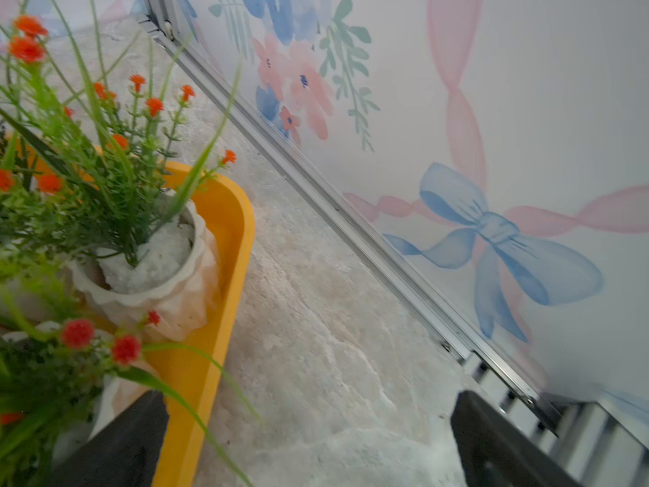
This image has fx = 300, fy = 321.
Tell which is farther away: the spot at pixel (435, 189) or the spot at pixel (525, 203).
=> The spot at pixel (435, 189)
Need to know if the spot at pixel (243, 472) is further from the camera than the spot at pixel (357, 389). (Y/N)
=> N
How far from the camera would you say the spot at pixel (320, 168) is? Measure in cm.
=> Approx. 39.0 centimetres
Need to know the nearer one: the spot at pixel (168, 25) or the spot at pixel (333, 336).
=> The spot at pixel (333, 336)
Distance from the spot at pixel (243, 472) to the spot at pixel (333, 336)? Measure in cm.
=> Approx. 12.3 centimetres
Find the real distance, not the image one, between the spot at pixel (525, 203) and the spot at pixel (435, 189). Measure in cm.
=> Approx. 7.1 centimetres
